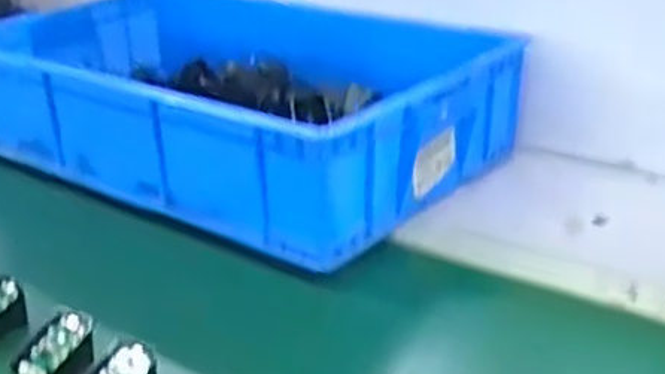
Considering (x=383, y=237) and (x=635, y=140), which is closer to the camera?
(x=383, y=237)

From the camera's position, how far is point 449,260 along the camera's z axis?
0.906 metres

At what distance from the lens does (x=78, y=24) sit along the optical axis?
1.363 m

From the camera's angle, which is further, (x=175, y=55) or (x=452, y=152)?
(x=175, y=55)

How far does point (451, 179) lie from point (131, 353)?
1.408 ft

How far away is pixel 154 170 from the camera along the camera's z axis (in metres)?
0.954

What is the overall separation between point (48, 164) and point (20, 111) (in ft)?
0.249

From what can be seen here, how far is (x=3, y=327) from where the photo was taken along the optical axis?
0.786m

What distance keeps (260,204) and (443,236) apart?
0.193m

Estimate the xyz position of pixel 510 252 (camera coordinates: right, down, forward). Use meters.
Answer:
(0.174, 0.064, 0.898)

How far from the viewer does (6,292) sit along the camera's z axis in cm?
78.8

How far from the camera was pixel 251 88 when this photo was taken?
1.147 metres

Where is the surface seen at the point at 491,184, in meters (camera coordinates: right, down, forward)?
(0.179, -0.003, 1.039)

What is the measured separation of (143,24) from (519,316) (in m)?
0.791

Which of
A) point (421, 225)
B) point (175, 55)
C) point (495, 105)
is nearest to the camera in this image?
point (421, 225)

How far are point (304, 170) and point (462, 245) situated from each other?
0.191m

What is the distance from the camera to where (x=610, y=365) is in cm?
90.4

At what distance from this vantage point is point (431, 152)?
0.954m

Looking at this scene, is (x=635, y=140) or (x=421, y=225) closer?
(x=421, y=225)

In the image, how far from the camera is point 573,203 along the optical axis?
997 millimetres

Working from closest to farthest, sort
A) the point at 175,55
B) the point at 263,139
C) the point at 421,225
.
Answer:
the point at 263,139
the point at 421,225
the point at 175,55

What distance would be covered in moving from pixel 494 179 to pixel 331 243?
273mm

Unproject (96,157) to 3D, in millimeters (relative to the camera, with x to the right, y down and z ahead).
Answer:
(-278, -35, 1052)
